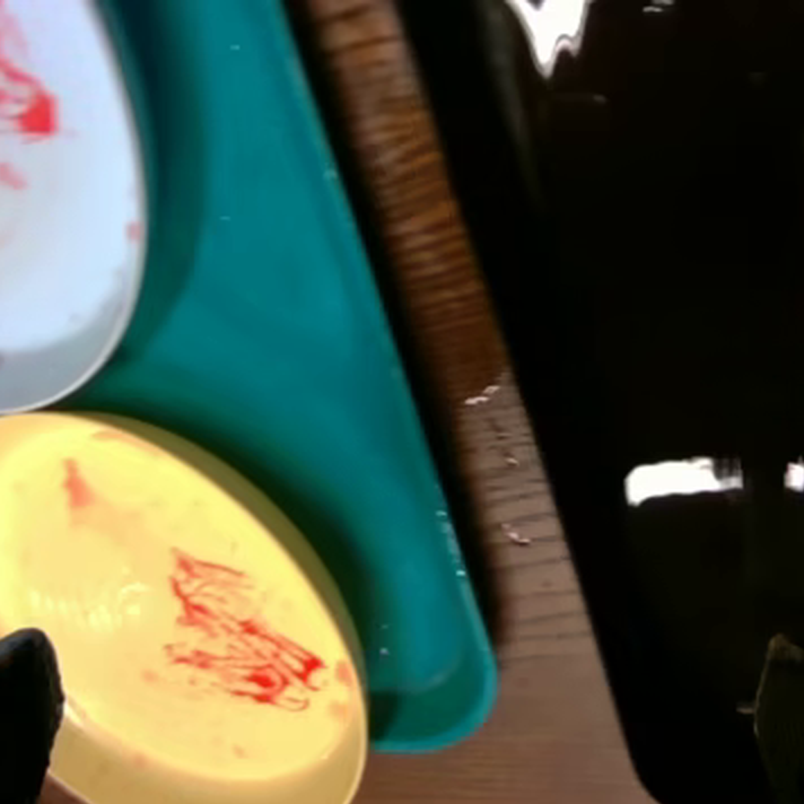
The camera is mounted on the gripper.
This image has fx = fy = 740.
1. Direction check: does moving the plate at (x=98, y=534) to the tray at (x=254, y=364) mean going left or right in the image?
Right.
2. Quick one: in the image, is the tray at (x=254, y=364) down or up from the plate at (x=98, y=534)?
Up.
